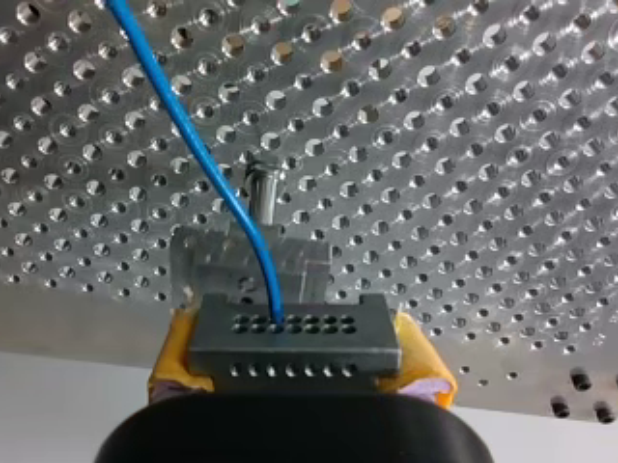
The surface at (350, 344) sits 112 mm from the camera.
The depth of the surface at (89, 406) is 414 mm.
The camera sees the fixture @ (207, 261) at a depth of 152 mm.
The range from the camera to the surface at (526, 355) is 354 mm.
